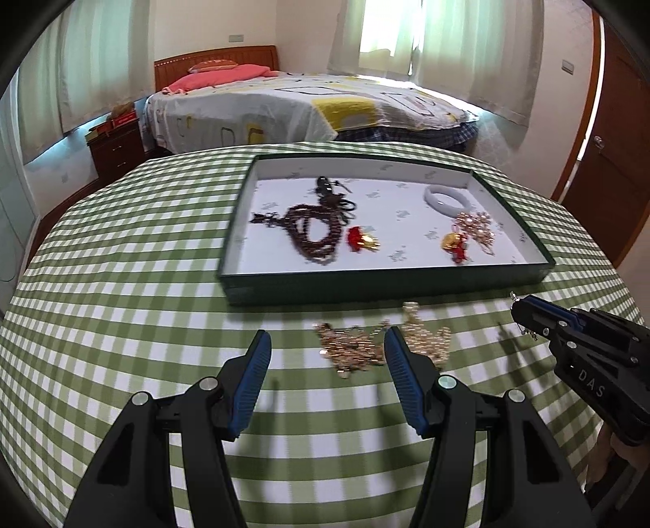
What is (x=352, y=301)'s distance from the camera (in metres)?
0.187

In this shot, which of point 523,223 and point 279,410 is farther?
point 523,223

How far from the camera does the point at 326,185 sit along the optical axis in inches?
11.15

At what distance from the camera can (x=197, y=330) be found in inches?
6.31

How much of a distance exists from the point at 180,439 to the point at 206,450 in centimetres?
9.9

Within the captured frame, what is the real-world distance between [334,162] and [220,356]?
10.60 inches

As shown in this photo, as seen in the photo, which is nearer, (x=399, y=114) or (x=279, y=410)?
(x=279, y=410)

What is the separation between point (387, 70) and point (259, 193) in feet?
5.988

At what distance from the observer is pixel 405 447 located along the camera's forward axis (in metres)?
0.116

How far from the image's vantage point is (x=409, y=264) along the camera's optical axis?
21.8 cm

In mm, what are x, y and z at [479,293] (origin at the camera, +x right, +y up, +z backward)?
(141, -20, -200)

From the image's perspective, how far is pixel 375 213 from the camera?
0.882 ft

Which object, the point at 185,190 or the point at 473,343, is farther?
the point at 185,190

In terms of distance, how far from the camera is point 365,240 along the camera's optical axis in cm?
22.6

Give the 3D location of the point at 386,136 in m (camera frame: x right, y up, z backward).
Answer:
(0.178, 0.418, -0.668)

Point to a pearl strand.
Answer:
(426, 337)

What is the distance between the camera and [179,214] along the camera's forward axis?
25.5 cm

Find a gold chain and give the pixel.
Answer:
(351, 345)

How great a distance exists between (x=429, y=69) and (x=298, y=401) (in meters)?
1.954
